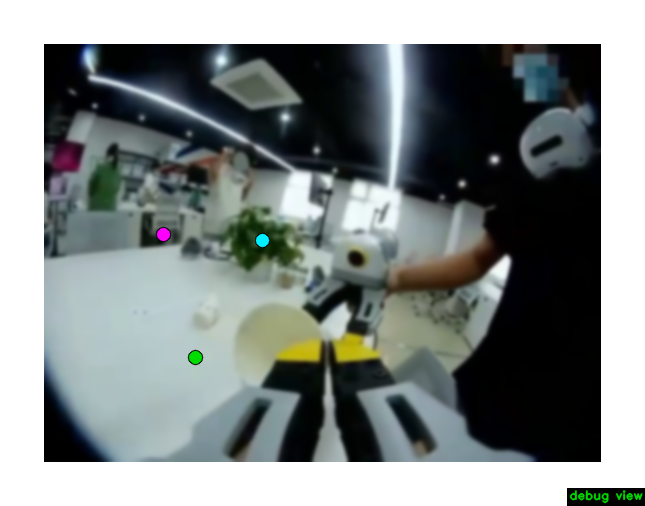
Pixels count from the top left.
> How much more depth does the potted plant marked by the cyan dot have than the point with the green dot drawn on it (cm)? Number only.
47
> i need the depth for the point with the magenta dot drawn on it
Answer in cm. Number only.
234
